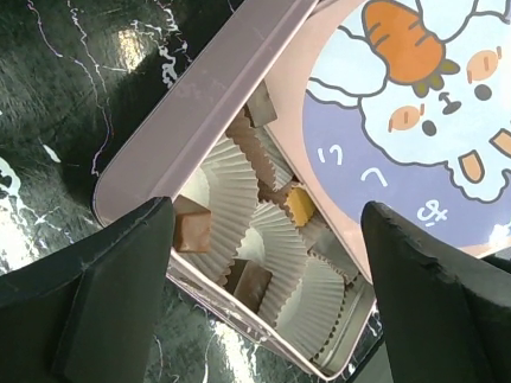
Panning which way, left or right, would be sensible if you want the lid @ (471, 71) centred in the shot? right
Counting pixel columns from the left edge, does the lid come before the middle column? no
